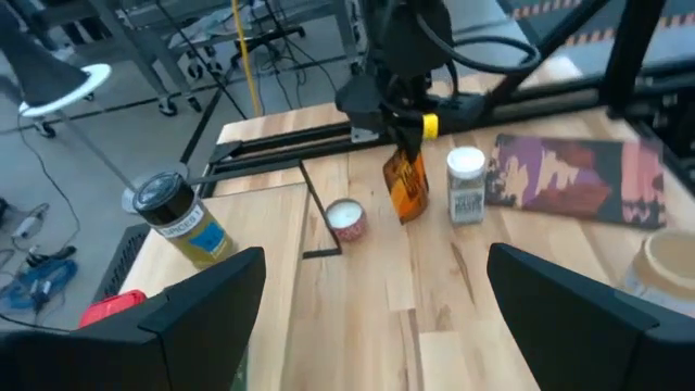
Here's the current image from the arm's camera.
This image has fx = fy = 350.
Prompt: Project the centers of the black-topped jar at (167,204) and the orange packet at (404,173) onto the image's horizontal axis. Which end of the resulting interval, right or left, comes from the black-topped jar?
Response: Left

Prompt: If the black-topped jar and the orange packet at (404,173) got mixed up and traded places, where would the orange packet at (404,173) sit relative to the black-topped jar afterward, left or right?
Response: Left

